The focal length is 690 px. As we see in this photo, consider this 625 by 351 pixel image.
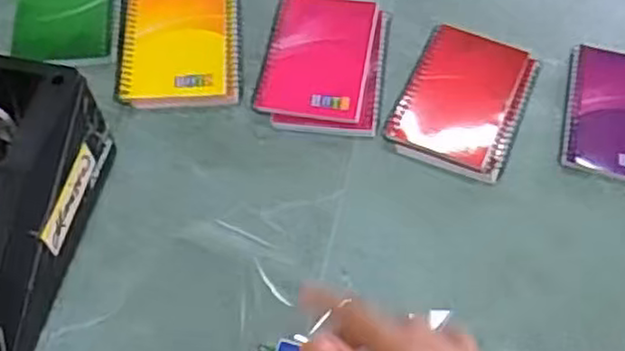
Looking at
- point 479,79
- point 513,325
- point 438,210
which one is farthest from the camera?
point 479,79

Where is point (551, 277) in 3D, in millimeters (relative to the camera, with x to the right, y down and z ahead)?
(172, 73, 481)

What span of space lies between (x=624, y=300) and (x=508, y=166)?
0.134m

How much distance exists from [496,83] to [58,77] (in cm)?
33.0

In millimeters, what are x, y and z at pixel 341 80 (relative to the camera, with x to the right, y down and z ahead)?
(25, -77, 575)

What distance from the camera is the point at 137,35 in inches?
23.71

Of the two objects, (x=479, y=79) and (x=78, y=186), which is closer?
(x=78, y=186)

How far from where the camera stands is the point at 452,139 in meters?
0.546

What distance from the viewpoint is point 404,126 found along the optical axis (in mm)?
554

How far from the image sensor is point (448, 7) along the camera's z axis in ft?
2.083

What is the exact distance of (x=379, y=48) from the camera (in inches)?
23.56

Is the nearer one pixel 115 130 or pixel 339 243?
pixel 339 243

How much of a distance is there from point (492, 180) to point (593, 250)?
92 millimetres

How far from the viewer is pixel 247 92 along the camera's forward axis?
577 mm

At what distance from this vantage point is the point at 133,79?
578 millimetres

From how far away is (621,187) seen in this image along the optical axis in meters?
0.524

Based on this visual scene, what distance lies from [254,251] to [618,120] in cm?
31.3

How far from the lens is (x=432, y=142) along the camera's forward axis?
0.547 m

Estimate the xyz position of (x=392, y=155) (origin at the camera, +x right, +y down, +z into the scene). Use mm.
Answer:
(63, -15, 544)

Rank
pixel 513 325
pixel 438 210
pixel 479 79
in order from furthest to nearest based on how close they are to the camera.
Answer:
pixel 479 79 → pixel 438 210 → pixel 513 325

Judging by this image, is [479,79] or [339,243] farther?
[479,79]

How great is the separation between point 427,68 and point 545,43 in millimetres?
115

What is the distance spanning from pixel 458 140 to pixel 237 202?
179 mm
